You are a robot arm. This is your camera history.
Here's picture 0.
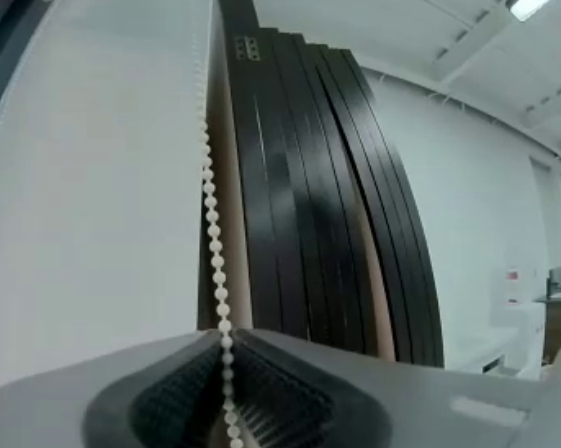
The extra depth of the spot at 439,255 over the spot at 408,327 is 1.22 m.
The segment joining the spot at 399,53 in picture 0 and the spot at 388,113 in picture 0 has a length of 0.56 m.
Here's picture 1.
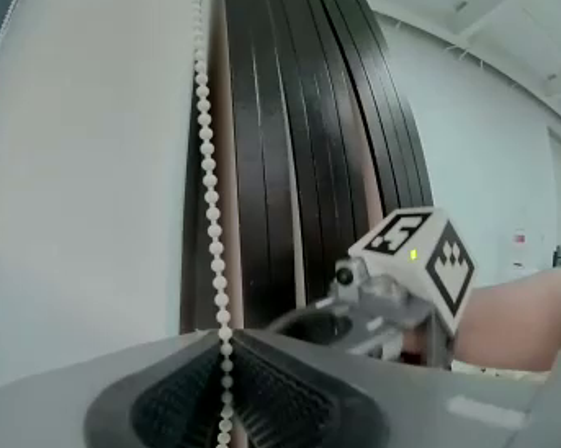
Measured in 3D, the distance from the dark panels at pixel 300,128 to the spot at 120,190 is 0.29 m.
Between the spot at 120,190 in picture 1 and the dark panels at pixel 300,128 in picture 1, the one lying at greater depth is the dark panels at pixel 300,128 in picture 1.
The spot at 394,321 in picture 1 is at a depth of 0.16 m.
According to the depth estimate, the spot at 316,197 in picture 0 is 0.42 m from the camera.
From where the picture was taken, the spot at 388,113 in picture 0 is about 1.82 m away.
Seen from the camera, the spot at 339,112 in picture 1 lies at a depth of 0.42 m.
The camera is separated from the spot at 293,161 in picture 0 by 0.42 m.
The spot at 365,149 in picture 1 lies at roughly 0.44 m from the camera.
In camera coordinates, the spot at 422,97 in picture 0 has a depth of 2.03 m.
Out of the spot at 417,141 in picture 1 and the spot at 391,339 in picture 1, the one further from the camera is the spot at 417,141 in picture 1.
